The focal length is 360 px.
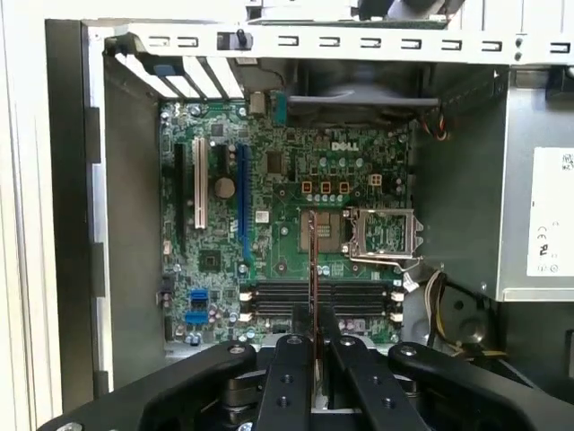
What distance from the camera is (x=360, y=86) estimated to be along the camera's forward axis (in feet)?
0.686

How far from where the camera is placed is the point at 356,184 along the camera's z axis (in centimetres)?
35.4

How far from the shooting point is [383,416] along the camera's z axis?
0.241 ft

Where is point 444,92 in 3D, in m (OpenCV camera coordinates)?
(0.123, -0.100, 0.276)

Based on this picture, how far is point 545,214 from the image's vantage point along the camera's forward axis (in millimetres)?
215

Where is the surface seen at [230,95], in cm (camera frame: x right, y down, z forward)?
(-5.4, -11.8, 33.7)

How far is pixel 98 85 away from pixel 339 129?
0.720ft

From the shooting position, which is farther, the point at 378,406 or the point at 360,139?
the point at 360,139

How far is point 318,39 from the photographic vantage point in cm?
18.9

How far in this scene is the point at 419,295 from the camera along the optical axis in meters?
0.375

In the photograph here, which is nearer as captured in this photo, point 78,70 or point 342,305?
point 78,70

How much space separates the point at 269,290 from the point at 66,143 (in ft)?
0.736

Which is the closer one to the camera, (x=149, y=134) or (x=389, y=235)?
(x=149, y=134)

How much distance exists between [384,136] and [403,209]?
77 millimetres

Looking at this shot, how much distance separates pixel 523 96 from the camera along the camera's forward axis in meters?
0.208

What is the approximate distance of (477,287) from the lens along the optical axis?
9.46 inches

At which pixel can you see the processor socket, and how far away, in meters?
(381, 234), 0.359 meters

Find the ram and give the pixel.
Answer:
(313, 260)

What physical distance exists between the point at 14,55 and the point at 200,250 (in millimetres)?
267
